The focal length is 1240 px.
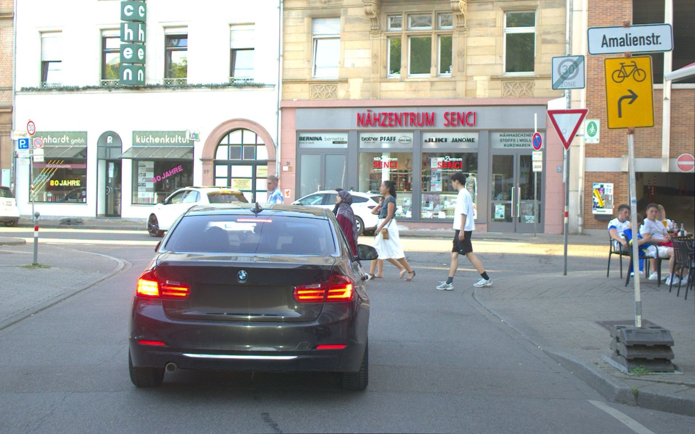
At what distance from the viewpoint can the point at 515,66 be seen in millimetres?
42929

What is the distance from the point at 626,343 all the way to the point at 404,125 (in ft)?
103

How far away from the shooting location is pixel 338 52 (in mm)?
49192

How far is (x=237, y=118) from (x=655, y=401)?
123 ft

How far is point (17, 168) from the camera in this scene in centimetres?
5035

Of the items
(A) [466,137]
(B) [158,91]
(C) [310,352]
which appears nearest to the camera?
(C) [310,352]

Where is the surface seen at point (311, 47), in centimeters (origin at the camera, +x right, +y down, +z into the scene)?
(-124, -604, 4563)

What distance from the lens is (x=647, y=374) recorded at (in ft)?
33.8

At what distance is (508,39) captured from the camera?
42862 millimetres

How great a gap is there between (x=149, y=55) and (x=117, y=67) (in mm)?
2667

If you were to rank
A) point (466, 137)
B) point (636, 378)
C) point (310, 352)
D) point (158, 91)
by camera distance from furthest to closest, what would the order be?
point (158, 91), point (466, 137), point (636, 378), point (310, 352)

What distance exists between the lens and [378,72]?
44.6 meters

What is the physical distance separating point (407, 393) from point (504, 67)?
34.4m

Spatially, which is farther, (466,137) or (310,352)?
(466,137)

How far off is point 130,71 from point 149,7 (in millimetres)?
3327

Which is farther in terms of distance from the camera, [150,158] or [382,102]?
[150,158]

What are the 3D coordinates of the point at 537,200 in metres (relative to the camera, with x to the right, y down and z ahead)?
(6.59, -0.40, 42.51)

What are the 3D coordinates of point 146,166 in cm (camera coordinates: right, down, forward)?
(-778, -178, 4846)

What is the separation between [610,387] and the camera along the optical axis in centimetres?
1014

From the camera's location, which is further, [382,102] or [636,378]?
[382,102]

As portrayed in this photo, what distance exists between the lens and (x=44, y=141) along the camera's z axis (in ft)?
155

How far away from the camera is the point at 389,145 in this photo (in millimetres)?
44514

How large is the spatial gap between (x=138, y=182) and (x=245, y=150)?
472 centimetres
